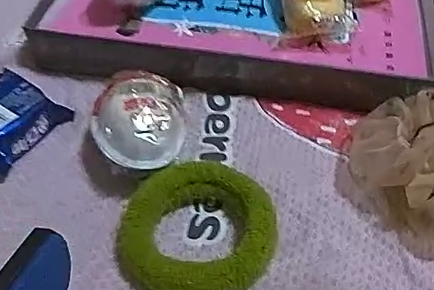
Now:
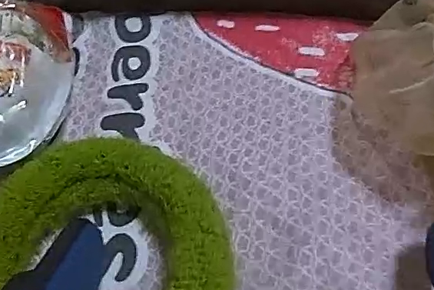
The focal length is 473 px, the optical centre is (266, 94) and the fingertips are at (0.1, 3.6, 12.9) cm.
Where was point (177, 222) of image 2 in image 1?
[251, 205]
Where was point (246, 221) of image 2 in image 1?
[283, 214]
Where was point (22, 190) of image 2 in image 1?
[163, 183]
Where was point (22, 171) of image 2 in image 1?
[162, 172]
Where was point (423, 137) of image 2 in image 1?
[382, 176]
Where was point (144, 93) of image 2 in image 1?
[226, 142]
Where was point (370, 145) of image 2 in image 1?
[356, 184]
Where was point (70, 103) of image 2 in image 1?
[178, 142]
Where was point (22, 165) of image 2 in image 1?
[162, 169]
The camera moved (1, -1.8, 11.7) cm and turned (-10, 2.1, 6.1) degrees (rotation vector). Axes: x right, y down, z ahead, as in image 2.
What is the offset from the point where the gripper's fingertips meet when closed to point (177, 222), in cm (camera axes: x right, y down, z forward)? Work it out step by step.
Same point in image 1: (251, 205)
Lens distortion: small
Without the rotation = (251, 205) rotated by (10, -2.1, -6.1) degrees = (241, 123)
Disparity in y = 123 - 222 = -99 px
Pixels from centre = 123 - 94 = 29 px
Depth = (focal length × move down - pixels from centre × move ahead) / disparity = (473 × (-1.8) - 29 × 11.7) / (-99) = (-851.4 - 339.3) / (-99) = -1190.7 / (-99) = 12.0 cm
Right of the camera ≈ -2.3 cm
Down from the camera ≈ 3.4 cm
Offset = (right, down, depth) - fingertips = (-2.3, 3.4, 12.0) - (0.1, 3.6, 12.9) = (-2.4, -0.2, -0.9) cm
Would closing now pinch that exact spot? maybe
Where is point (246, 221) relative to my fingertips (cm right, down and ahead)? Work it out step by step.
Same point in image 1: (283, 214)
Lens distortion: small
Without the rotation = (283, 214) rotated by (10, -2.1, -6.1) degrees = (273, 128)
Disparity in y = 128 - 221 = -93 px
Pixels from centre = 128 - 94 = 34 px
Depth = (focal length × move down - pixels from centre × move ahead) / disparity = (473 × (-1.8) - 34 × 11.7) / (-93) = (-851.4 - 397.8) / (-93) = -1249.2 / (-93) = 13.4 cm
Right of the camera = (x - centre x) × depth / focal length = (246 - 266) × 13.4 / 473 = -0.6 cm
Down from the camera = (y - centre y) × depth / focal length = (221 - 94) × 13.4 / 473 = 3.6 cm
Offset = (right, down, depth) - fingertips = (-0.6, 3.6, 13.4) - (0.1, 3.6, 12.9) = (-0.7, 0.0, 0.5) cm
Would closing now pinch that exact spot? yes
